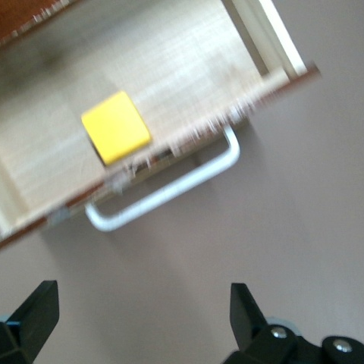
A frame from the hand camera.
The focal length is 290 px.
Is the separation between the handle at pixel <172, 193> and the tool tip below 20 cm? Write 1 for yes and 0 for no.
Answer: 1
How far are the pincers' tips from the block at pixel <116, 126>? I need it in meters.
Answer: Approximately 0.161 m
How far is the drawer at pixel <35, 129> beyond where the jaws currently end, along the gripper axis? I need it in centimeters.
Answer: Approximately 16.9 cm
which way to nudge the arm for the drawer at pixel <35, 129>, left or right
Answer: Left
